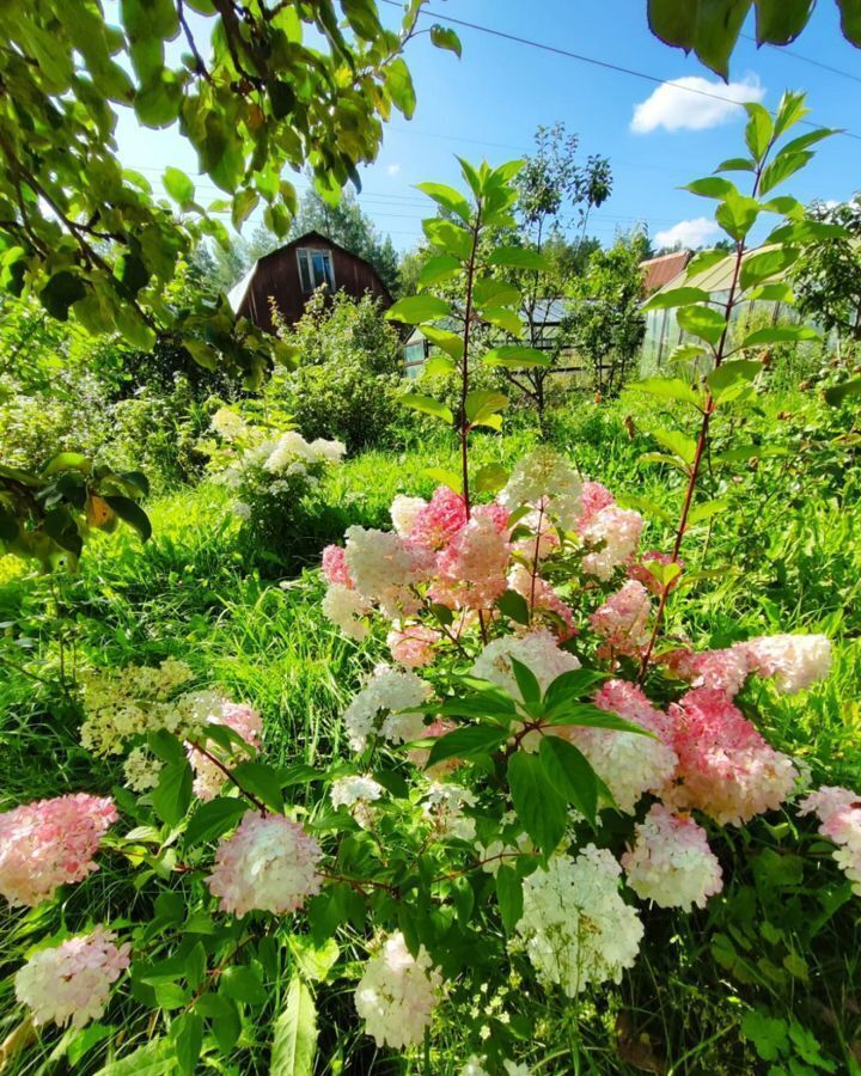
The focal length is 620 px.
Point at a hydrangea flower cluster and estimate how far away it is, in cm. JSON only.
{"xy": [579, 921], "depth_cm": 74.5}
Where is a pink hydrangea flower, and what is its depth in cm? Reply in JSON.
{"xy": [725, 760], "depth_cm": 78.6}
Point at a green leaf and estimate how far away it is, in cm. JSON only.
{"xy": [536, 801], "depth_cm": 55.2}
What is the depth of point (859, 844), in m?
0.794
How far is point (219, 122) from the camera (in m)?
0.782
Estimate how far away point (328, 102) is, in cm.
89.5
